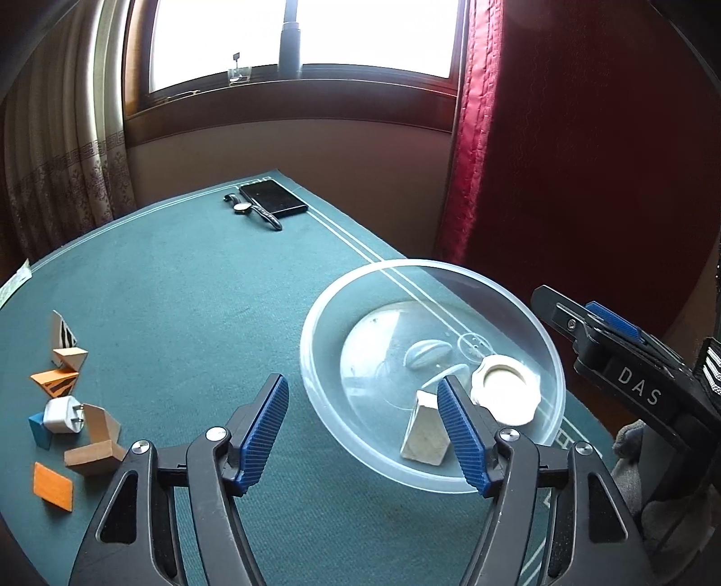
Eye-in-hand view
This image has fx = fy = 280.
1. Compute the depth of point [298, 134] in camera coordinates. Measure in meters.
I'd say 0.613 meters.
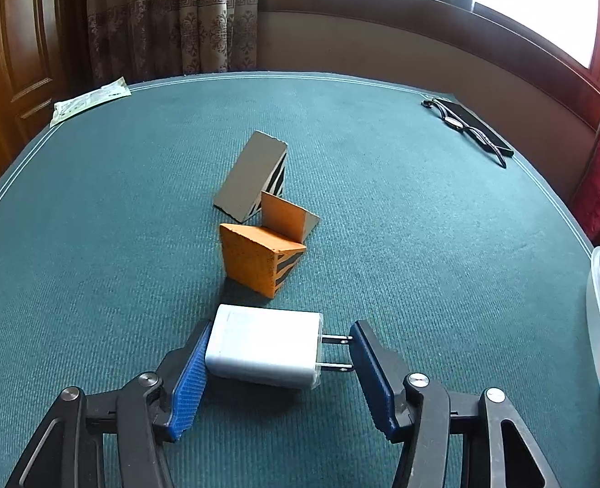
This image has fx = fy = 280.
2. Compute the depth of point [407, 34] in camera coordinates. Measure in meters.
I'd say 0.521 meters.
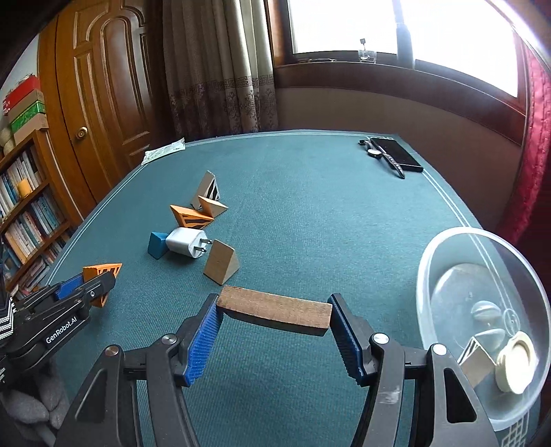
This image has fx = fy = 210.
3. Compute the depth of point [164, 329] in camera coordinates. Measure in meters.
I'd say 0.167 meters.
